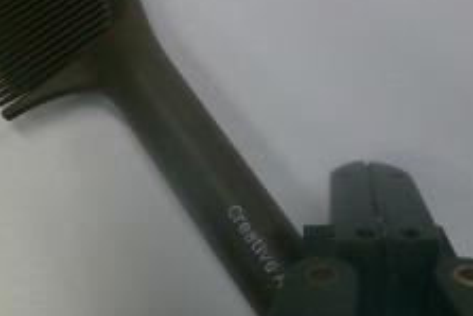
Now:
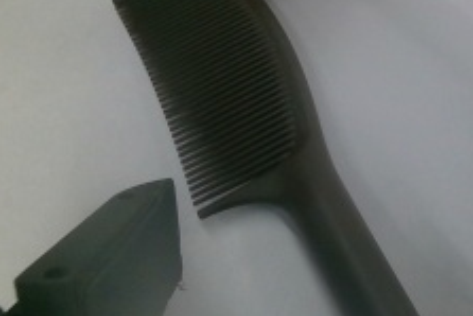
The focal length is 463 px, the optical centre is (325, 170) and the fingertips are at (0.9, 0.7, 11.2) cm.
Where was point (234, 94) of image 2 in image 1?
out of view
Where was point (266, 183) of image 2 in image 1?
[78, 69]
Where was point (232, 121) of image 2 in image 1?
[35, 9]
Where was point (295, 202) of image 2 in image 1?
[114, 84]
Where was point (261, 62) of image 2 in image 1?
out of view
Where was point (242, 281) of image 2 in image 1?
[68, 182]
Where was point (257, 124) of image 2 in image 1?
[65, 7]
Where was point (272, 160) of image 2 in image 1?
[85, 44]
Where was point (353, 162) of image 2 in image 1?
[184, 40]
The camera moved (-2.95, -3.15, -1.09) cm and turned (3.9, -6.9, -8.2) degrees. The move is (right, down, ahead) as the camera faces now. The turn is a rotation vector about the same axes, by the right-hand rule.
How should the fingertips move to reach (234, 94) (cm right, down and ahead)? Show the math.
Same point in image 1: out of view, so can't triangulate
Estimated depth ≈ 16.2 cm
Right of the camera = (x - centre x) * depth / focal length = (234 - 325) * 16.2 / 463 = -3.2 cm
Down from the camera = (y - centre y) * depth / focal length = (94 - 170) * 16.2 / 463 = -2.7 cm
From the fingertips = (right, down, depth) - fingertips = (-3.2, -2.7, 16.2) - (0.9, 0.7, 11.2) = (-4.1, -3.4, 5.0) cm
Between the fingers? no
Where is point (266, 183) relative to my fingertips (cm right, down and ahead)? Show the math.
Same point in image 1: (78, 69)
Lens distortion: small
Without the rotation = (78, 69) rotated by (-3.9, 6.9, 8.2) degrees = (162, 78)
Parallax in y = 78 - 183 = -105 px
Pixels from centre = 78 - 170 = -92 px
Depth = (focal length * move down - pixels from centre * move ahead) / parallax = (463 * (-3.15) - (-92) * (-1.09)) / (-105) = (-1458.45 - 100.28) / (-105) = -1558.73 / (-105) = 14.8 cm
Right of the camera = (x - centre x) * depth / focal length = (266 - 325) * 14.8 / 463 = -1.9 cm
Down from the camera = (y - centre y) * depth / focal length = (183 - 170) * 14.8 / 463 = 0.4 cm
From the fingertips = (right, down, depth) - fingertips = (-1.9, 0.4, 14.8) - (0.9, 0.7, 11.2) = (-2.8, -0.3, 3.6) cm
Between the fingers? no
